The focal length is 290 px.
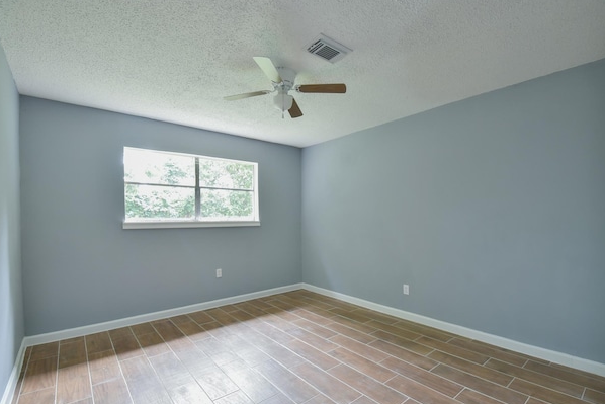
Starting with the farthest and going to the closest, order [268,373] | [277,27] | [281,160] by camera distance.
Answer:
[281,160]
[268,373]
[277,27]

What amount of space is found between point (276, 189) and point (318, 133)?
3.82 feet

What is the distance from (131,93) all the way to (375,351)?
3344 millimetres

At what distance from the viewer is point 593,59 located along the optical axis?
222 cm

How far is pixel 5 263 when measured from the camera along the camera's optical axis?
2.07m

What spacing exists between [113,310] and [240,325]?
140 centimetres

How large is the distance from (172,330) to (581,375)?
3659mm

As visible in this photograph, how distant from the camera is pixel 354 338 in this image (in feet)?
9.59

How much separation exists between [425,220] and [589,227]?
1.34m

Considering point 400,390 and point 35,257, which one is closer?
point 400,390

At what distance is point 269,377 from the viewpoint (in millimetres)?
2231

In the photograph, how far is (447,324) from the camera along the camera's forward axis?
3079 mm

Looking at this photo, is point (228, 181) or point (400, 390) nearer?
point (400, 390)

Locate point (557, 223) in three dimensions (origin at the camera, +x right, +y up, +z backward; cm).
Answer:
(214, -18, -243)

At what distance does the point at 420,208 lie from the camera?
132 inches

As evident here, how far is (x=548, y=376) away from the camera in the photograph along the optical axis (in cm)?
220

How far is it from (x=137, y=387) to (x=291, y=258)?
2.95 m

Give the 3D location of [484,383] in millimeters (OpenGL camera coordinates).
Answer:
(1334, -1330, -2122)

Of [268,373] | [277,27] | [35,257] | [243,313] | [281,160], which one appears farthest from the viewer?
[281,160]

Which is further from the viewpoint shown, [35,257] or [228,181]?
[228,181]

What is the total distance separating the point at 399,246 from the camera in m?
3.55

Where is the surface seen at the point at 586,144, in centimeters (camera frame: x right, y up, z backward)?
(225, 46, -230)

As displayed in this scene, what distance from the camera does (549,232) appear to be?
8.10 ft
